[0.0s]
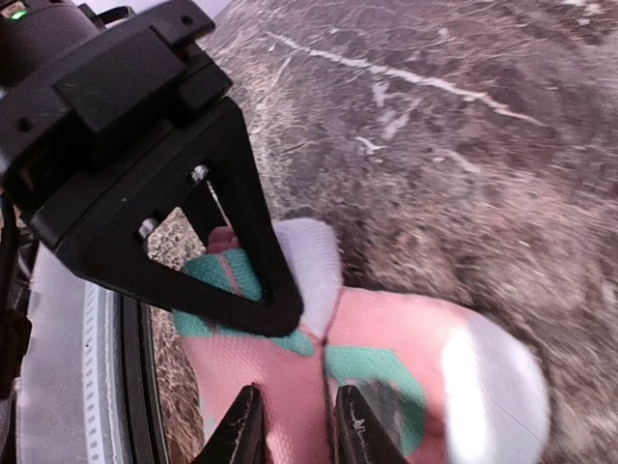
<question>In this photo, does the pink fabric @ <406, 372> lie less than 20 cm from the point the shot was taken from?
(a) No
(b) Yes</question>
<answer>(b)</answer>
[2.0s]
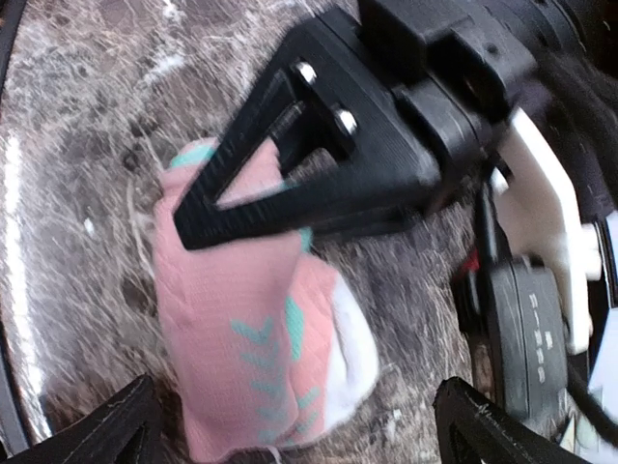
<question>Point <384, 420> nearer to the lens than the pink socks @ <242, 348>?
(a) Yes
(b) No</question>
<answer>(b)</answer>
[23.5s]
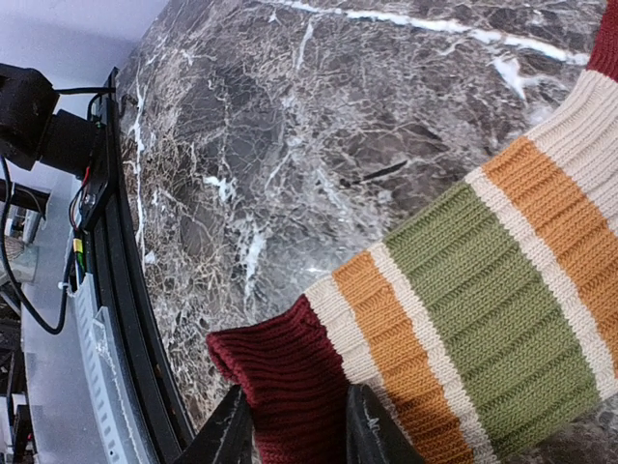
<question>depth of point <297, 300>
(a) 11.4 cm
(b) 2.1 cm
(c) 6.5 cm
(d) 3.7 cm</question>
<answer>(a)</answer>
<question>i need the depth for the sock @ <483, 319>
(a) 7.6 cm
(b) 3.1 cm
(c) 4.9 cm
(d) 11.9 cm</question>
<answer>(a)</answer>
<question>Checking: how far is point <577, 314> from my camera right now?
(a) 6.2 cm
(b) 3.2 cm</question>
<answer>(a)</answer>
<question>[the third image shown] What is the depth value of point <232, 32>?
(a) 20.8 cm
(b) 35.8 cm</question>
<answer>(a)</answer>
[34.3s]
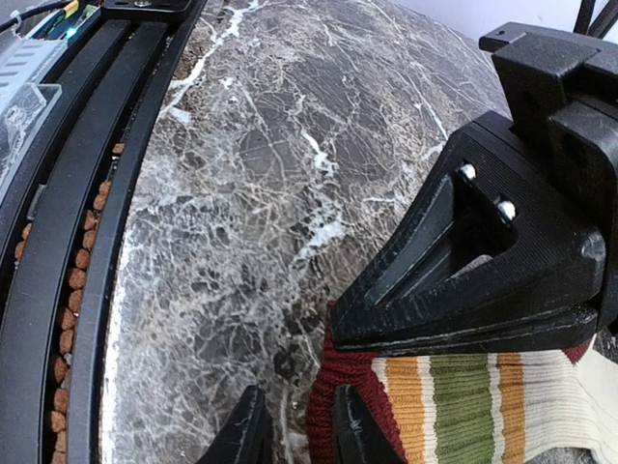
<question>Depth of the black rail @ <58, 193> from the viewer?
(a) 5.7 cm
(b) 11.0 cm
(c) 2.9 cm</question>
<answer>(b)</answer>
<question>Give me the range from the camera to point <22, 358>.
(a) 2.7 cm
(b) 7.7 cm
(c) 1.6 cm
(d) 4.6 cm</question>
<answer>(b)</answer>
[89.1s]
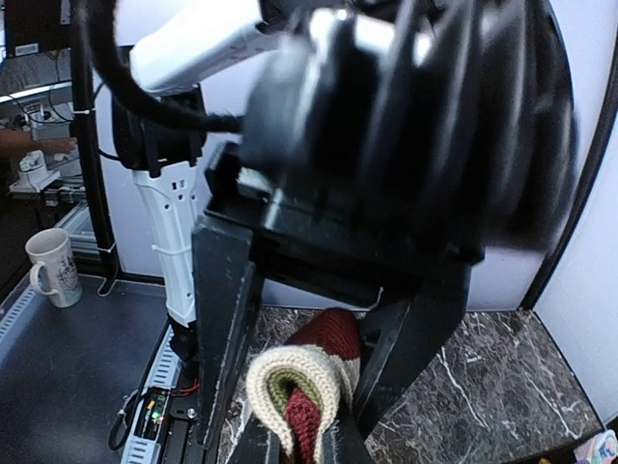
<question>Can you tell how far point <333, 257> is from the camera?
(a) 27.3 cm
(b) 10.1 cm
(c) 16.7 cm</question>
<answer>(b)</answer>
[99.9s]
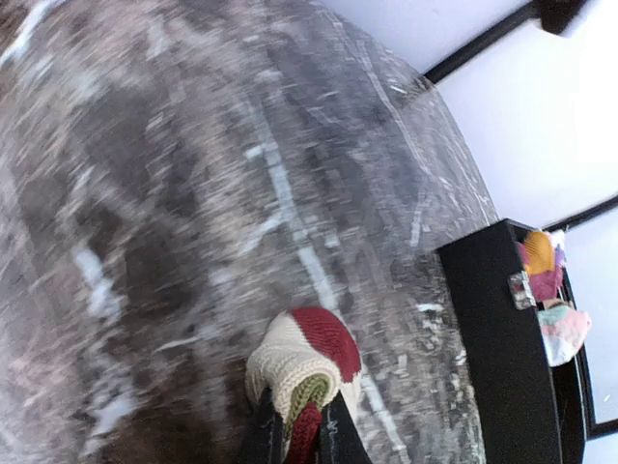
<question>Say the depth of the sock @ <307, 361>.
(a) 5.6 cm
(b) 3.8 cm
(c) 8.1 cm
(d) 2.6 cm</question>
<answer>(c)</answer>
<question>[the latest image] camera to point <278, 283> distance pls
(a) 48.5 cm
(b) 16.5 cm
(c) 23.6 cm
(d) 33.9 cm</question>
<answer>(b)</answer>
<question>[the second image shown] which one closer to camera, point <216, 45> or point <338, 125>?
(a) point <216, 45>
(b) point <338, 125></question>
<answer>(b)</answer>
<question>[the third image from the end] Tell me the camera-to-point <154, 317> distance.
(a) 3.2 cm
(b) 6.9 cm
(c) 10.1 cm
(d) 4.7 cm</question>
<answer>(c)</answer>
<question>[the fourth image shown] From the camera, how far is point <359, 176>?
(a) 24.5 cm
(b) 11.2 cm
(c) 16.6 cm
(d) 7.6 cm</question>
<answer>(c)</answer>
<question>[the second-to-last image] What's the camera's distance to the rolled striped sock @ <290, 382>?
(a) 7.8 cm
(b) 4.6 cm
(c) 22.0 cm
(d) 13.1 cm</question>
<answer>(a)</answer>
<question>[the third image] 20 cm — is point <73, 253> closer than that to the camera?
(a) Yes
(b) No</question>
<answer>(b)</answer>
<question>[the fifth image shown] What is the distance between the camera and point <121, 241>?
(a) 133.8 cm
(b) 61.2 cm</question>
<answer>(b)</answer>
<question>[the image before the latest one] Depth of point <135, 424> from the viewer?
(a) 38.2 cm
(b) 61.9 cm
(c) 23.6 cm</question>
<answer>(a)</answer>
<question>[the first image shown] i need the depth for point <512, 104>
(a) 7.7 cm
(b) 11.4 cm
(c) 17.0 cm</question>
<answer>(b)</answer>
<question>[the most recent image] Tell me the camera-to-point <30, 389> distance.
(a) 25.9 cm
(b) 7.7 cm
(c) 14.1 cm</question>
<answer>(b)</answer>
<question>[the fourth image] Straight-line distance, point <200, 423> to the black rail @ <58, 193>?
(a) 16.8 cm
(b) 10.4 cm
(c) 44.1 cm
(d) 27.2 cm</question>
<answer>(b)</answer>
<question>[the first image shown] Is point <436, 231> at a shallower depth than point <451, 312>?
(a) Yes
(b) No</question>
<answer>(b)</answer>
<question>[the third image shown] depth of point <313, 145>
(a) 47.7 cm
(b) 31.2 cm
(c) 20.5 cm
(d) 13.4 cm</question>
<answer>(d)</answer>
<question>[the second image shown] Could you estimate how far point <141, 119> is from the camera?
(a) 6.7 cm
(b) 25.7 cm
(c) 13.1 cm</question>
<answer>(c)</answer>
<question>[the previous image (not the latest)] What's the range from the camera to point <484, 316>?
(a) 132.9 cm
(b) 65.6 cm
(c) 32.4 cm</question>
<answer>(b)</answer>
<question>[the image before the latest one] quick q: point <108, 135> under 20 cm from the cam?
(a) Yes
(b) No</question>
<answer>(b)</answer>
